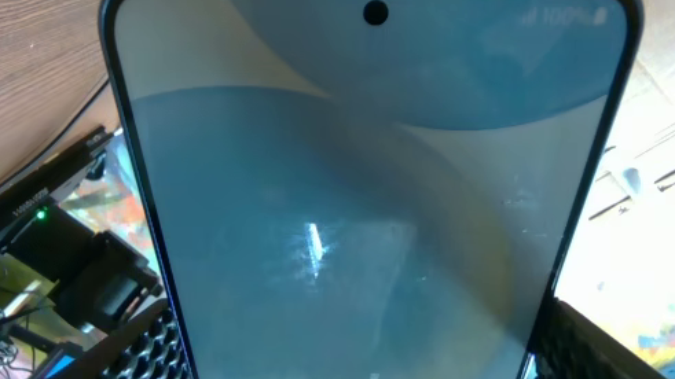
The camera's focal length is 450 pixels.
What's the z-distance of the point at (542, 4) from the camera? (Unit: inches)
2.4 in

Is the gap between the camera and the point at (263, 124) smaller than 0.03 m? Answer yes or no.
no

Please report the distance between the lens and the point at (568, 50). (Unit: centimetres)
6.4 cm

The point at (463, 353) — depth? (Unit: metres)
0.095 m

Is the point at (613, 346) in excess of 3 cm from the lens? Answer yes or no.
yes

